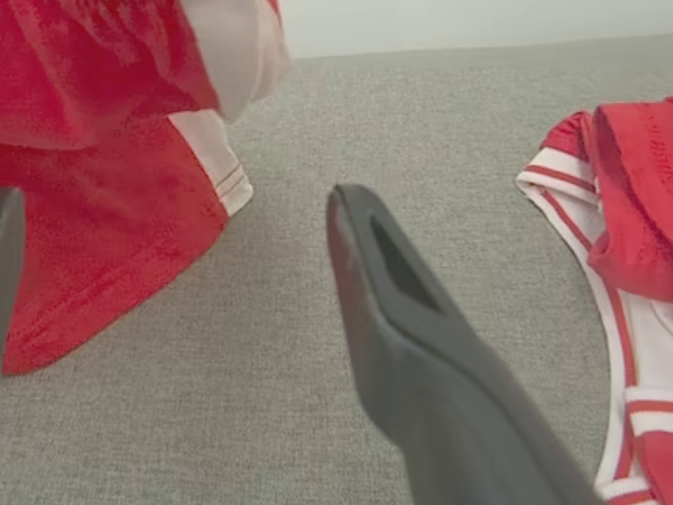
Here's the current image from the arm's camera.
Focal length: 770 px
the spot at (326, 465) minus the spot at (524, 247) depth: -68mm
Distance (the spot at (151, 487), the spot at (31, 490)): 39mm
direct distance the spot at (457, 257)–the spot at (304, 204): 69mm
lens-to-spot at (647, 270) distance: 269mm
